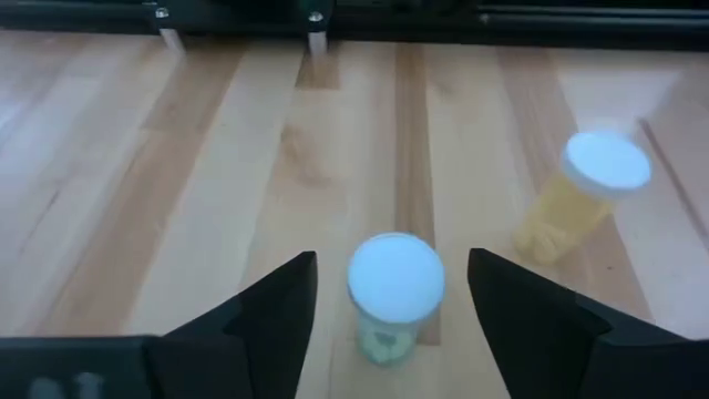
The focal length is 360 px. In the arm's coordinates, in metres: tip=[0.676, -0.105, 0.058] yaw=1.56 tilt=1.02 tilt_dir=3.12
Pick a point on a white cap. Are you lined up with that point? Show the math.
White cap: at (396, 280)
Going straight down, the gripper lands at: (391, 265)
Gap right in the image ≈ 0.000 m
Gap up in the image ≈ -0.009 m
Image right, in the arm's axes = (cos(yaw), sin(yaw)) = (cos(1.56), sin(1.56)) = (0.011, 1.000)
Image up, in the arm's axes = (-sin(yaw), cos(yaw)) = (-1.000, 0.011)
Move = gap right × image right + gap up × image up = 0.000 × (0.011, 1.000) + (-0.009) × (-1.000, 0.011) = (0.009, 0.000) m
Target = tip + move = (0.676, -0.105) + (0.009, 0.000) = (0.685, -0.105) m
Distance to move = √(0.009² + 0.000²) = 0.009 m
Lined up (within 0.02 m)? 0.009 < 0.02, so yes
